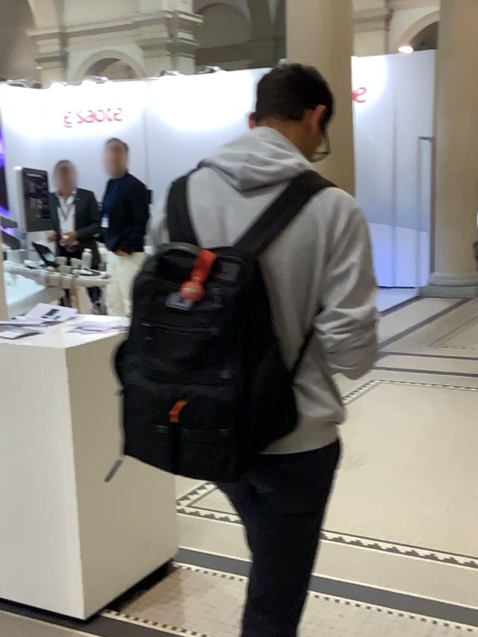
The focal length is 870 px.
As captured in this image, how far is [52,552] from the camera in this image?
3038 mm

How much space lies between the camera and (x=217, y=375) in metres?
1.64

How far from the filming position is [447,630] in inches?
114

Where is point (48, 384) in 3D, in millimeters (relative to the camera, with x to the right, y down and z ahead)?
(-639, 221, 2936)

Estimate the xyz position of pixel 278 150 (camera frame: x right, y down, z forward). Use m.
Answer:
(0.08, -0.35, 1.85)

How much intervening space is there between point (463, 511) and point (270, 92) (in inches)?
102

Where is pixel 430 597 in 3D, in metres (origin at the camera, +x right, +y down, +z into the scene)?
(0.70, 1.01, 3.12)

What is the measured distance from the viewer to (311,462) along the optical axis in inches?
71.5

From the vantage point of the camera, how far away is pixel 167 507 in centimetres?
345

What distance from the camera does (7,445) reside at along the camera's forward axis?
3.05m

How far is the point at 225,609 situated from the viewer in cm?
312

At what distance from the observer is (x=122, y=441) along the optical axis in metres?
1.72

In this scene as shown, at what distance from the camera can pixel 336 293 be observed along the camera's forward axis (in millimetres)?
1731
